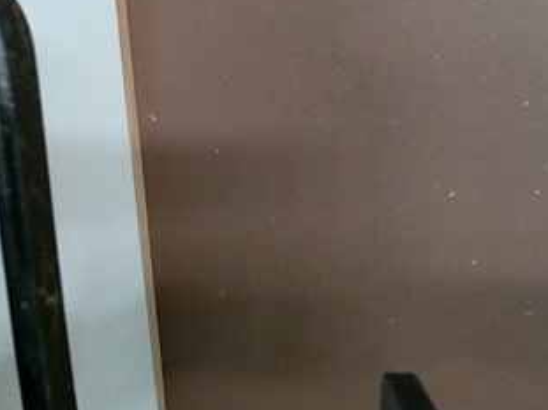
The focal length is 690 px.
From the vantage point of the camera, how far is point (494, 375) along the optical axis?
0.30 m

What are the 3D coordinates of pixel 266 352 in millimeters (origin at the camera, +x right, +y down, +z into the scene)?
(-4, 66, 315)

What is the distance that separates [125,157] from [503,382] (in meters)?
0.18

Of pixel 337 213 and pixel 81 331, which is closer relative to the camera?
pixel 81 331

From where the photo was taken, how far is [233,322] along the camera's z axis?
314mm

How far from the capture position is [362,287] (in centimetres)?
30.0

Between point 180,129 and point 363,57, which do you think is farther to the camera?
point 180,129

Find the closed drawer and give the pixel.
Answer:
[59, 162]

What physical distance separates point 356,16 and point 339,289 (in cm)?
11.6

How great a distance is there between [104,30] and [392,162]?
12.9cm

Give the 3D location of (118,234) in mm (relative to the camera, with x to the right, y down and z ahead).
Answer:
(-63, 12, 276)

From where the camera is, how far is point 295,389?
316 mm

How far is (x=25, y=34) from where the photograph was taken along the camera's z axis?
132 mm

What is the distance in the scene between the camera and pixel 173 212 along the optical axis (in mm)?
307

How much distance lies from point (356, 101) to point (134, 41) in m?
0.10

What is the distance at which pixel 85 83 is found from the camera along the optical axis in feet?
0.81

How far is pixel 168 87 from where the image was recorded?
11.60 inches

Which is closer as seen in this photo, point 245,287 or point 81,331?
point 81,331
